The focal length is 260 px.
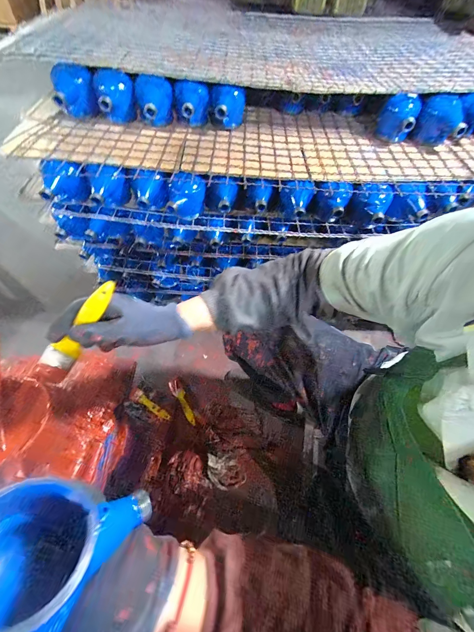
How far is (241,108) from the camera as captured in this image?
64.2 cm

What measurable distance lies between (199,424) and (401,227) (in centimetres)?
76.0

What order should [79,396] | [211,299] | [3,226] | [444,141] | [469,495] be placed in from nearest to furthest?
[469,495], [211,299], [79,396], [444,141], [3,226]

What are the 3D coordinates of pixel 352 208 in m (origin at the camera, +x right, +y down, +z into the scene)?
(0.266, -0.249, 0.611)

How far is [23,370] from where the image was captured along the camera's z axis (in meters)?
0.552

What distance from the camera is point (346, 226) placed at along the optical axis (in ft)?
2.164

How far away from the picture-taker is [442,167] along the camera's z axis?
0.620 m

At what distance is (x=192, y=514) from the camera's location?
65.5 centimetres

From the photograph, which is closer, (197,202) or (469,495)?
(469,495)

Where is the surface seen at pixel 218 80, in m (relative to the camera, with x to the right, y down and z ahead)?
(-0.039, -0.500, 0.562)

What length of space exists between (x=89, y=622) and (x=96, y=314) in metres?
0.255

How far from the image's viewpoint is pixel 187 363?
0.946 metres

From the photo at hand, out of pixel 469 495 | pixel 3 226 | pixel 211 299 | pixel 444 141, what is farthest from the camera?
pixel 3 226

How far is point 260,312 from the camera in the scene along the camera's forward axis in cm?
38.6

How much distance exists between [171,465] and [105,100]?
0.863m

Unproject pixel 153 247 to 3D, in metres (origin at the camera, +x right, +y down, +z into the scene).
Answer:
(-0.224, -0.184, 0.708)

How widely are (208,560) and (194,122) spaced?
0.815 m

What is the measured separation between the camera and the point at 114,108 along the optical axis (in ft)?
1.938

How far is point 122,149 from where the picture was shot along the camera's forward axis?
1.863 feet

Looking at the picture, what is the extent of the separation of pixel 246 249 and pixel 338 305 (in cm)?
44.9

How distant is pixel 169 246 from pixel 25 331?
612 millimetres

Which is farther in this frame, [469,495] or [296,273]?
[296,273]

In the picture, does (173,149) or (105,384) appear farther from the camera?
(173,149)
